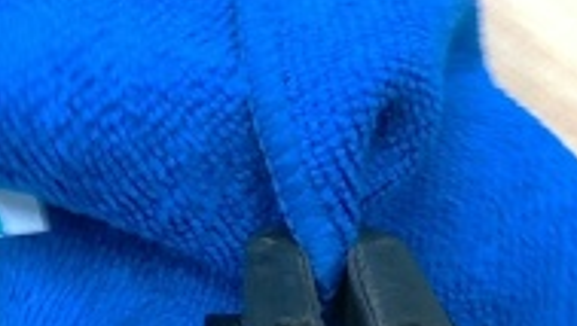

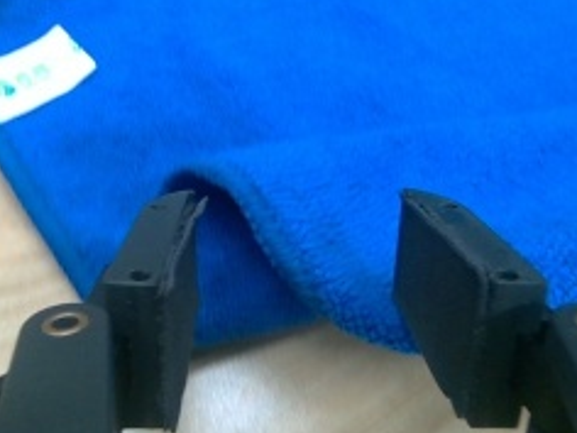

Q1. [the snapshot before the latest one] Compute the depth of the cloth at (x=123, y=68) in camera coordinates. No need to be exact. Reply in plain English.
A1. I'd estimate 10 centimeters.

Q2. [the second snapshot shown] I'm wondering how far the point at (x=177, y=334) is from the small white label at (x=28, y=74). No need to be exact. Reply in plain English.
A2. ~12 centimeters

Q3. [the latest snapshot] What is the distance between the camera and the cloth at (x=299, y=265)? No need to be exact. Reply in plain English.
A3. About 11 centimeters from the camera.

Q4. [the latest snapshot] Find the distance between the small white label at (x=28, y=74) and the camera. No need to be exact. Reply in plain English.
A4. I'd say 16 centimeters.

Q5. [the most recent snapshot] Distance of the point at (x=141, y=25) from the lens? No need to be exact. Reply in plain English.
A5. 18 centimeters from the camera.

